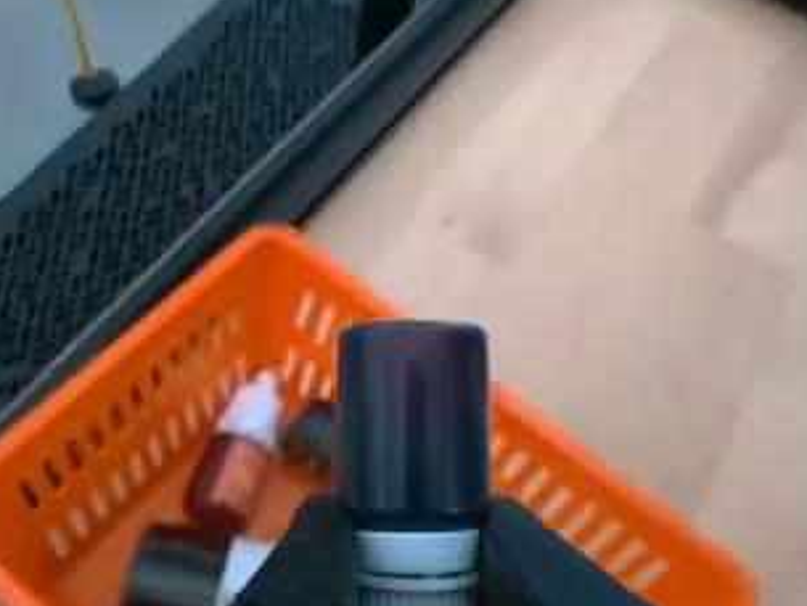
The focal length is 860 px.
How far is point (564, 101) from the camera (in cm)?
34.9
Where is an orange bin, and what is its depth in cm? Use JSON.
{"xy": [46, 506], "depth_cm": 20.6}
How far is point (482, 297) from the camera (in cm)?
29.4
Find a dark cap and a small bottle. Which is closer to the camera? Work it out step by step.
Dark cap: at (411, 361), depth: about 9.6 cm
Small bottle: at (234, 467), depth: about 22.9 cm
Depths: 9.6 < 22.9
Answer: dark cap
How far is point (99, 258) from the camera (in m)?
0.609
